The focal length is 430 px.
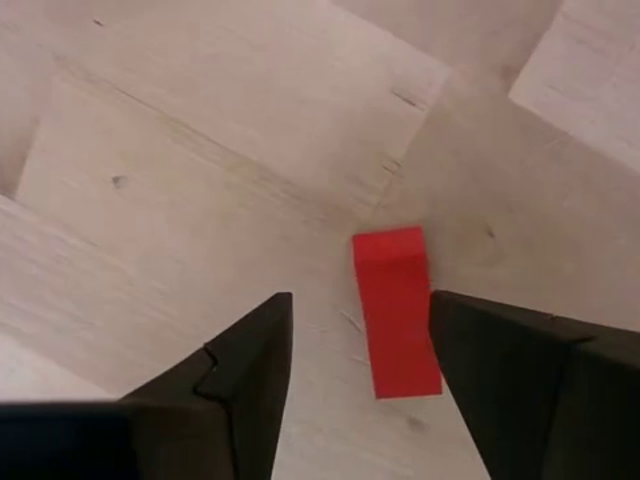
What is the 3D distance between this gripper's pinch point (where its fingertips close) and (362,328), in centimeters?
2.3

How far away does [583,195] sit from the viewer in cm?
11.4

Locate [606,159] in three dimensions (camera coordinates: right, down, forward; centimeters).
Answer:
(7.5, -2.1, 11.1)

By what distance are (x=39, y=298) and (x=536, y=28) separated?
16.7 centimetres

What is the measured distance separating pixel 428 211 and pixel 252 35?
67mm

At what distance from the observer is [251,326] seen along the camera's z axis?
85 millimetres

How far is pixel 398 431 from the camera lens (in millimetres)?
138

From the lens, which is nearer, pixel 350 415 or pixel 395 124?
pixel 395 124

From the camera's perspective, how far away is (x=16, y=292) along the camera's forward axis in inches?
5.67

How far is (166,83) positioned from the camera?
0.121 meters

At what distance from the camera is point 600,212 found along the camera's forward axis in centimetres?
11.4

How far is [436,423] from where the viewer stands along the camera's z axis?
0.135 metres

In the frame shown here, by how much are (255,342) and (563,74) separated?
99mm

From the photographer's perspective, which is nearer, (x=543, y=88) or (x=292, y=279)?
(x=543, y=88)

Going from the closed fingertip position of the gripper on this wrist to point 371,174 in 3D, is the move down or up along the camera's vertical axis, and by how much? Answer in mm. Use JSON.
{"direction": "up", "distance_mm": 36}

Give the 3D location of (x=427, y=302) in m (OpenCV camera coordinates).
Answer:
(0.031, 0.018, 0.123)

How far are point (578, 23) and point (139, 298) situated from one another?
0.475 feet

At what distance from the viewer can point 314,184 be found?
0.402ft

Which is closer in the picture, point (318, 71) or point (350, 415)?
point (318, 71)

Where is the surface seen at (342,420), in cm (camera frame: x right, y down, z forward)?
(0.7, 5.8, 13.9)

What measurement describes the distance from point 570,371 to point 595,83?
0.083 meters

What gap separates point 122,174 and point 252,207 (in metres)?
0.041

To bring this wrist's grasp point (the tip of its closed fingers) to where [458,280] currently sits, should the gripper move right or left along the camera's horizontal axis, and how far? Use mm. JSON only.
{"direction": "right", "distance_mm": 28}

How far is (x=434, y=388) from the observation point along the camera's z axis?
0.129 metres

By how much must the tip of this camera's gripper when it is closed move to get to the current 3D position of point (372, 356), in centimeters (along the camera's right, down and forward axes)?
(0.4, 1.7, 2.0)
